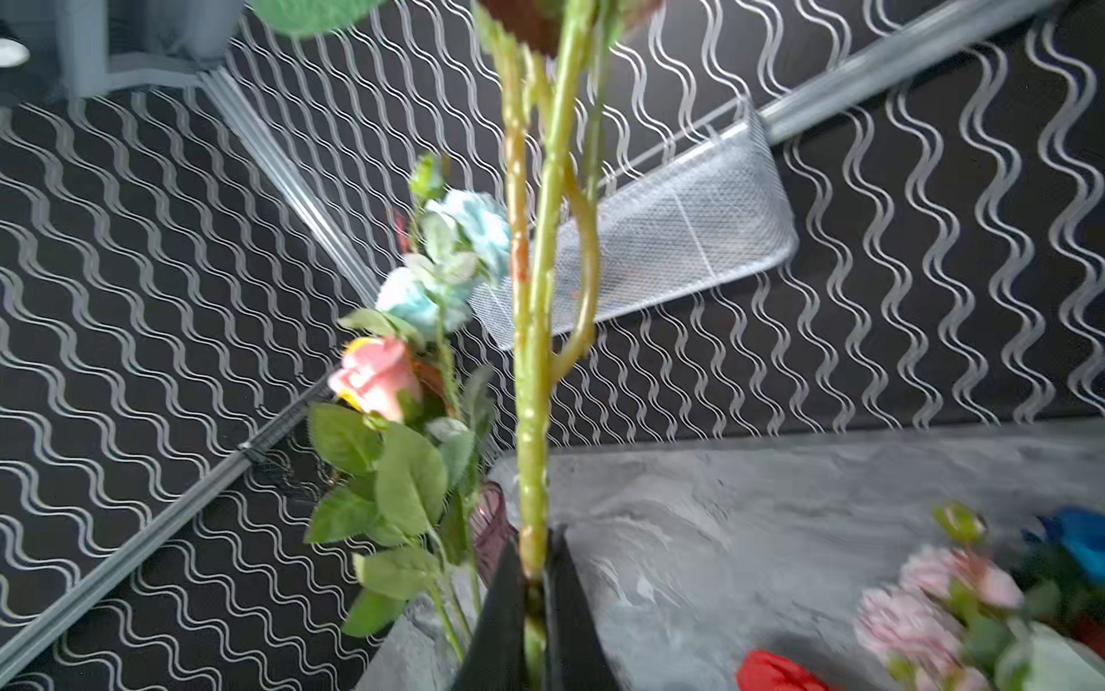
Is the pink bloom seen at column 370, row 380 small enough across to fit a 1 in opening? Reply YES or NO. NO
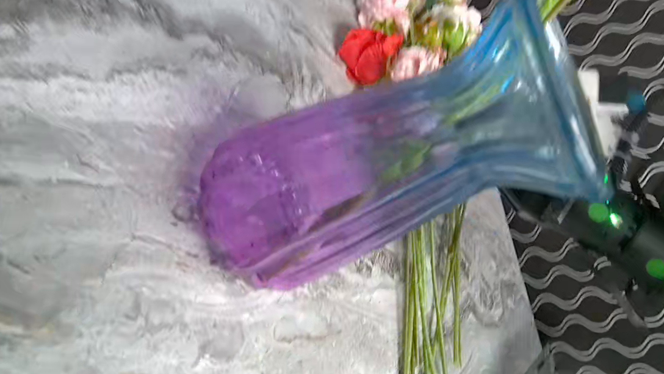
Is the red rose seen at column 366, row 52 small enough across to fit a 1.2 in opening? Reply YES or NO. NO
